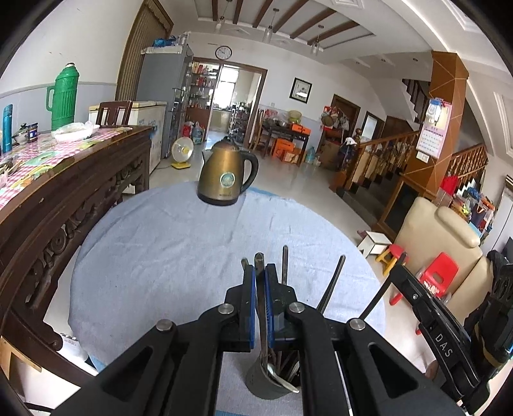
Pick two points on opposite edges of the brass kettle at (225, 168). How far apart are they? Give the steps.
Real span ~ 21.9 cm
Edges: (204, 201), (239, 149)
Apparent span = sqrt((239 - 204)**2 + (201 - 149)**2) = 63 px
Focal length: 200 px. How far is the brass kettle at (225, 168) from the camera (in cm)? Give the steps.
Depth = focal length * real span / apparent span = 200 * 21.9 / 63 = 69.5 cm
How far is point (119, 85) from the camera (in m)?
1.547
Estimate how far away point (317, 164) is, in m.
4.774
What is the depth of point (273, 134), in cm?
427.4
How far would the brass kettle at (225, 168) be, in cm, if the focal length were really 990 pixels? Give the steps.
Depth = focal length * real span / apparent span = 990 * 21.9 / 63 = 344.1 cm
